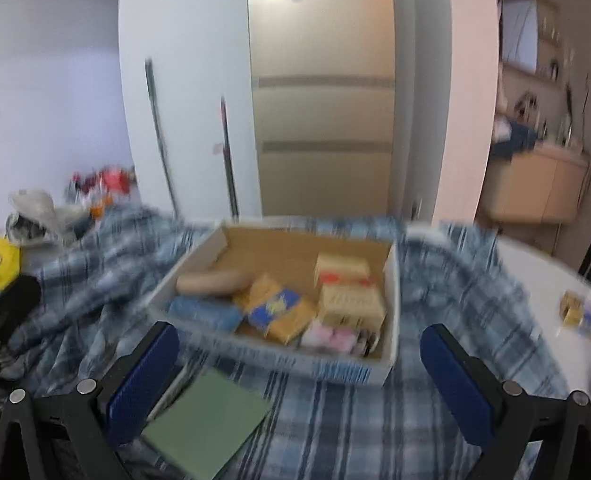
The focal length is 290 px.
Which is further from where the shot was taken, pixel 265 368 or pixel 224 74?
pixel 224 74

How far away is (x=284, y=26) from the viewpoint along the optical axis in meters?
0.798

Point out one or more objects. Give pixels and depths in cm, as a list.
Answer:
- cardboard box [298, 298]: 29.9 cm
- plaid cloth [392, 454]: 16.7 cm

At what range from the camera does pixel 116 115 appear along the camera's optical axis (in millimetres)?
2699

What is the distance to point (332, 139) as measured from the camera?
100.7cm

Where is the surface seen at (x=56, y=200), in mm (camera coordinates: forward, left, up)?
(2088, 2313, 382)

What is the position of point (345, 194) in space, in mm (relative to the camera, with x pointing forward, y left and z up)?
(1113, -194, 177)

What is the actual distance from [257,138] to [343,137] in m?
0.320

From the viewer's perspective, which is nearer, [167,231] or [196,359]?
[196,359]

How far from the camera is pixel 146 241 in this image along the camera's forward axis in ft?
1.365

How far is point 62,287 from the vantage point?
0.289 meters

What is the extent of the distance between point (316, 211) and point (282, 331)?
926 mm

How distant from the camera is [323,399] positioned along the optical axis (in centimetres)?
21.8

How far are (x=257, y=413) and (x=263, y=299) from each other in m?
0.121

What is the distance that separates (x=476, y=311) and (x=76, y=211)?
0.693m

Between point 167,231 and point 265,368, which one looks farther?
point 167,231

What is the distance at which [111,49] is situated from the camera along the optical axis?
228.8cm

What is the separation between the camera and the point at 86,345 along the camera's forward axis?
252mm
